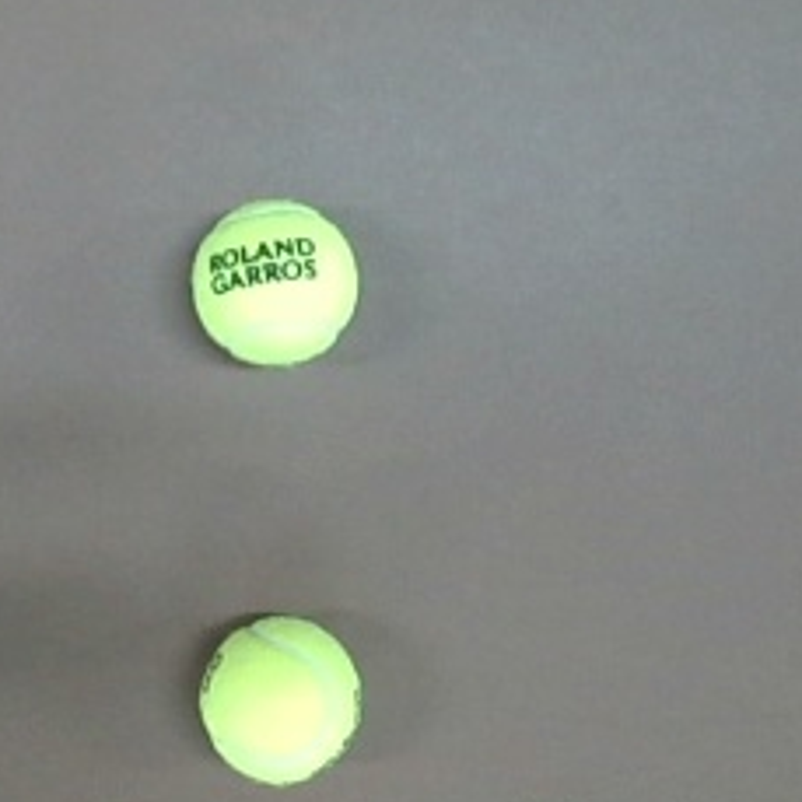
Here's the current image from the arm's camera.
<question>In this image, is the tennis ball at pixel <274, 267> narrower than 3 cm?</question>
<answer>No</answer>
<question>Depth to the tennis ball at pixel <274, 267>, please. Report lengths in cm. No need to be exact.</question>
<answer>53 cm</answer>
